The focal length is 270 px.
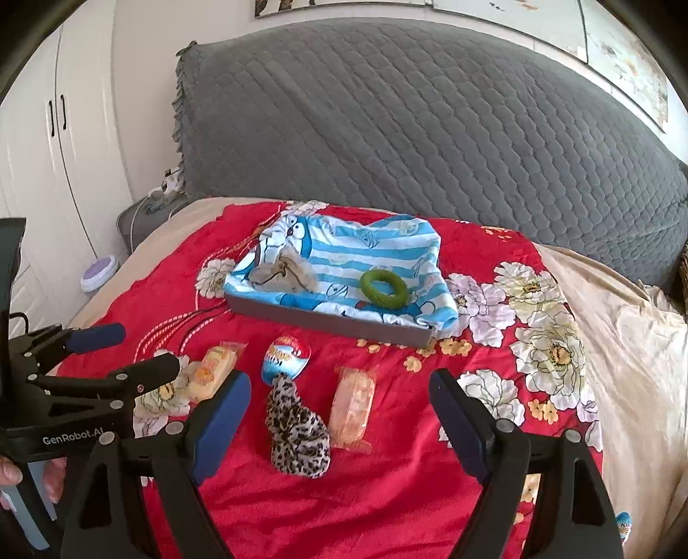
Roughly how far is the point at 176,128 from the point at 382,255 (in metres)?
0.85

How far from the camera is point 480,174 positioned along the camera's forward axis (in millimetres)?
560

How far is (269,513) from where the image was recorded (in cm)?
18.1

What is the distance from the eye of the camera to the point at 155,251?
1.733 ft

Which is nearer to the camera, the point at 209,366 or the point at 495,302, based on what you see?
the point at 209,366

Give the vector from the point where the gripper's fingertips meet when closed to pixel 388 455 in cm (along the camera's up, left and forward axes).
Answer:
(-11.6, -4.5, 9.6)

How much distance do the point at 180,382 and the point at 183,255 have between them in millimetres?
276

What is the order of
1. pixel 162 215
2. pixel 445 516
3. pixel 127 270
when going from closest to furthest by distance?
pixel 445 516
pixel 127 270
pixel 162 215

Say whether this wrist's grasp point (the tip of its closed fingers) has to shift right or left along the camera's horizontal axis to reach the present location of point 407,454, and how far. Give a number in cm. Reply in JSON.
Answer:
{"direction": "right", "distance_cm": 6.3}

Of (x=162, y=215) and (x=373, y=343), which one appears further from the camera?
(x=162, y=215)

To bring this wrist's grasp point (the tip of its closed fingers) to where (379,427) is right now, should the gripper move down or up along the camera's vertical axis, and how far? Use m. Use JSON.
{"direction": "down", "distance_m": 0.097}

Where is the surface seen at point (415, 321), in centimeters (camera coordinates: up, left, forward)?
(-2.5, -8.9, 31.0)

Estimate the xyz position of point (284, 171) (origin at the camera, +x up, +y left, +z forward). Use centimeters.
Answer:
(36.8, 16.5, 68.0)

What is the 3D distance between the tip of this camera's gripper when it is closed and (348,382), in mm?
149

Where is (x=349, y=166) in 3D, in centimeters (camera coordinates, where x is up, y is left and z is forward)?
(35.5, -2.1, 63.7)

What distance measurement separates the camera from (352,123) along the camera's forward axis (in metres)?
0.57

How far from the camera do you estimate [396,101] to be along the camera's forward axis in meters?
0.51

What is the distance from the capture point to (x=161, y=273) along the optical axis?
42.5 cm

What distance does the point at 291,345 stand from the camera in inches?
11.70

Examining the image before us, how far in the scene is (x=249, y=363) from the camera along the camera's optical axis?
32.0cm

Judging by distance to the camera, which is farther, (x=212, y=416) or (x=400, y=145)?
(x=400, y=145)

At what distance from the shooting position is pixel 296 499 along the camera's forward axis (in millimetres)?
194

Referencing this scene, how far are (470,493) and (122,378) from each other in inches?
11.31

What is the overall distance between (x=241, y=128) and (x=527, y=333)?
2.794ft

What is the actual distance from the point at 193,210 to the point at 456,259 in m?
0.74

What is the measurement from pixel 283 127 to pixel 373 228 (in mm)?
424

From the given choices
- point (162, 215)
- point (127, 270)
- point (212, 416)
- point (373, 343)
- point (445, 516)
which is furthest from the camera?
point (162, 215)
